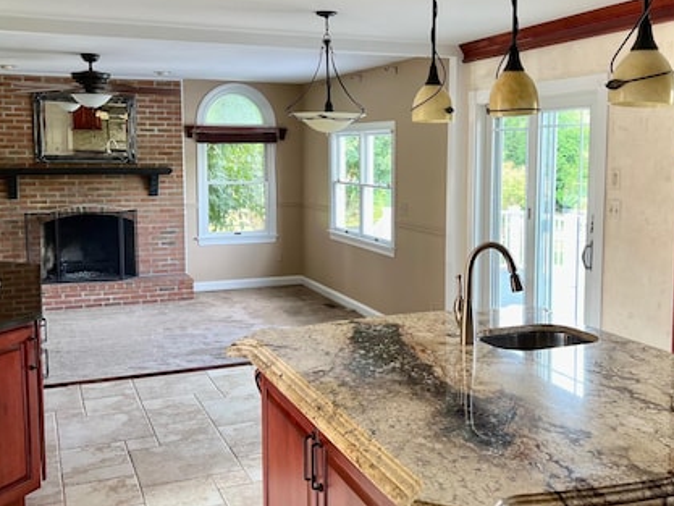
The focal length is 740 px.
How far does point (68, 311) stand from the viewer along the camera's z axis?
7.96 m

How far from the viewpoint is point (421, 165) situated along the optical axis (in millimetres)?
6201

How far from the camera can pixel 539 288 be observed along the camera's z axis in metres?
4.89

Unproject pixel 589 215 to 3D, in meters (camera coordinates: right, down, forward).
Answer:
(1.52, -0.22, 4.35)

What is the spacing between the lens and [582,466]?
1.53m

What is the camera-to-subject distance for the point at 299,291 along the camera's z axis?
8804 mm

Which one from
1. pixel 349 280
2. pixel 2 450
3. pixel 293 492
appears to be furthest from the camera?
pixel 349 280

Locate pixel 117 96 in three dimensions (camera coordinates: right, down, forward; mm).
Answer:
(-2408, -1730, 8216)

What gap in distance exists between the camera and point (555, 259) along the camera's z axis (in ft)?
15.6

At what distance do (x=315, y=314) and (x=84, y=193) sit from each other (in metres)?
2.93

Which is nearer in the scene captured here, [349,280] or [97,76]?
[97,76]

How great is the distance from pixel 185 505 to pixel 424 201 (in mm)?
3443

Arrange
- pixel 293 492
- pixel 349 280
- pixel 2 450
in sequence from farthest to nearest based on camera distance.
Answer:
pixel 349 280, pixel 2 450, pixel 293 492

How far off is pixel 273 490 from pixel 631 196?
264 cm

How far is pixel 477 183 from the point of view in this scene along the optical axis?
5520 millimetres

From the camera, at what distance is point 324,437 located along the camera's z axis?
2052 millimetres

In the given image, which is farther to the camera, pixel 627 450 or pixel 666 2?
pixel 666 2

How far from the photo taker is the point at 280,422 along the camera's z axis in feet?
8.03

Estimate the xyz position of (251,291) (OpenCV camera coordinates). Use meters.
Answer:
(-1.01, 0.45, 8.86)

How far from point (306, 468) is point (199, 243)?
6.85 metres

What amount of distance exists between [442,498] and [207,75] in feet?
23.7

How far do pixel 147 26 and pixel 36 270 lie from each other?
5.54ft

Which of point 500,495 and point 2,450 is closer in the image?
point 500,495
